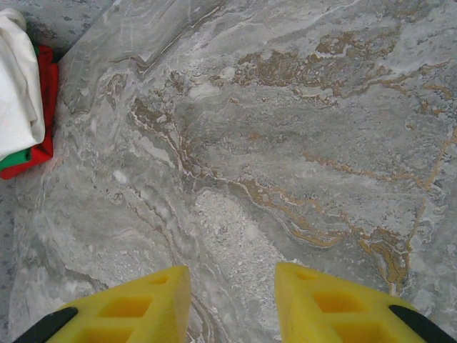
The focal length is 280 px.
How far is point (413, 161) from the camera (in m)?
0.151
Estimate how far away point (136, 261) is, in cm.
30.1
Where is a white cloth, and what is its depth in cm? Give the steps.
Position in the image: (21, 105)
Edge pixels: (22, 16), (22, 149)
Size in pixels = 149 - 16 = 133 px
Actual size ≈ 21.9 cm
Depth = focal length · actual size / size in pixels = 280 · 21.9 / 133 = 46.1 cm
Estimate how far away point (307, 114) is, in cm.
19.2
